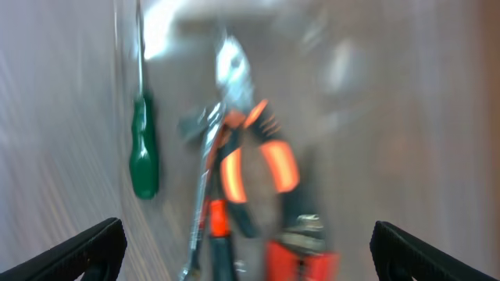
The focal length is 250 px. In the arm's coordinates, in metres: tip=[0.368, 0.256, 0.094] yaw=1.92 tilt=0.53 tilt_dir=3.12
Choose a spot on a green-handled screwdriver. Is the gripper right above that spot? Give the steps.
Green-handled screwdriver: at (144, 161)
Spot straight below the gripper: (221, 193)
Gap right in the picture ≈ -0.055 m
Gap up in the picture ≈ 0.024 m
Picture right, in the arm's axes = (cos(yaw), sin(yaw)) = (cos(1.92), sin(1.92)) = (-0.342, 0.940)
Picture up, in the arm's axes = (-sin(yaw), cos(yaw)) = (-0.940, -0.342)
Move = gap right × picture right + gap up × picture up = -0.055 × (-0.342, 0.940) + 0.024 × (-0.940, -0.342) = (-0.004, -0.060) m
Target = tip + move = (0.368, 0.256) + (-0.004, -0.060) = (0.364, 0.196) m
Length of the move = √((-0.004)² + (-0.060)²) = 0.060 m
Lined up (within 0.02 m)? 0.060 ≥ 0.02, so no
